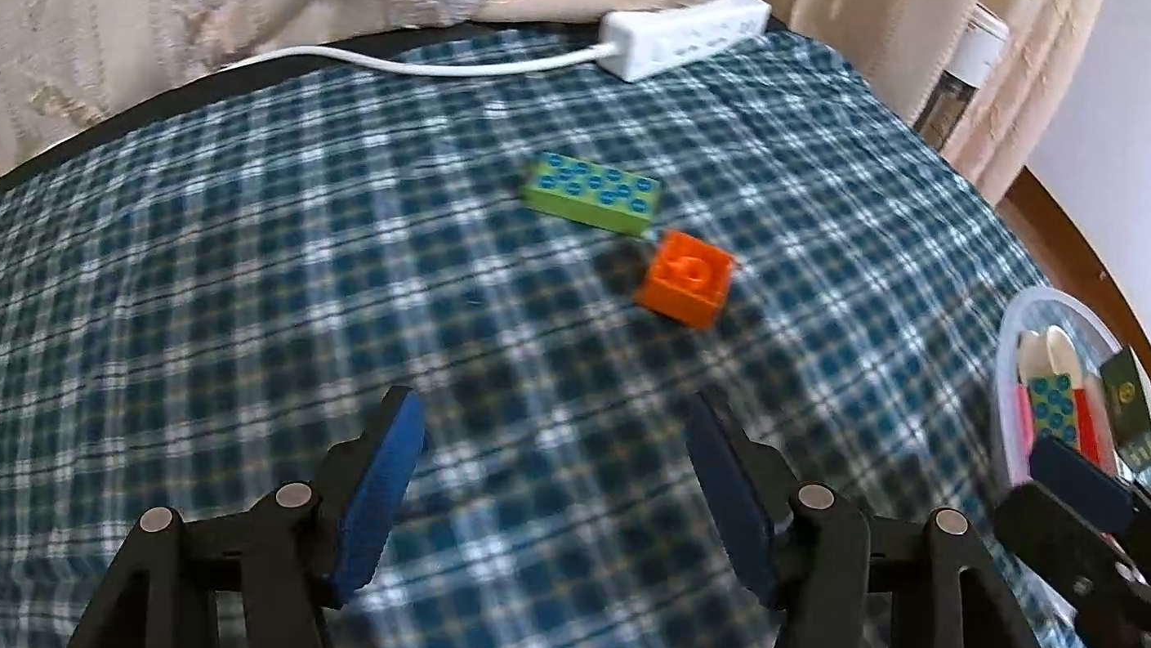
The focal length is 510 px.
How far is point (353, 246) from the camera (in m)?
0.228
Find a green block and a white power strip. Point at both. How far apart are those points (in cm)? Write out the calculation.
Green block: at (565, 186), depth ≈ 24.1 cm
White power strip: at (652, 42), depth ≈ 32.6 cm
Offset across the image ≈ 13.4 cm
Depth offset = 32.6 - 24.1 = 8.5 cm
Distance = √(offset across the image² + depth offset²) = √(13.4² + 8.5²) = 15.9 cm
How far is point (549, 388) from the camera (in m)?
0.191
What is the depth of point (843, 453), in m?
0.178
